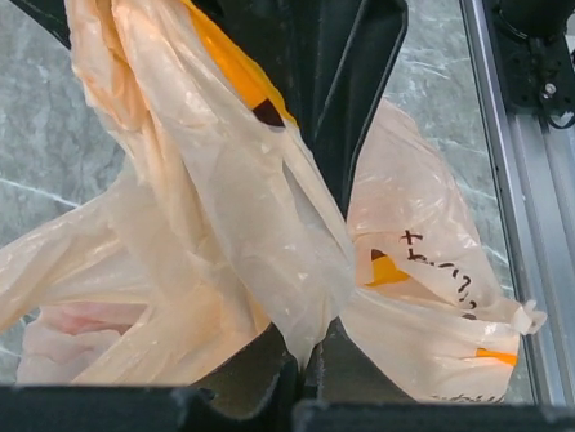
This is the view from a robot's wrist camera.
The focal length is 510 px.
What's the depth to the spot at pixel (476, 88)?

44 cm

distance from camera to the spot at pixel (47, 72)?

41 cm

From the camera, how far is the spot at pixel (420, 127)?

41 cm

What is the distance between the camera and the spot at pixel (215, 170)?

11 cm

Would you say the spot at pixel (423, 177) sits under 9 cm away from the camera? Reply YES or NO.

NO

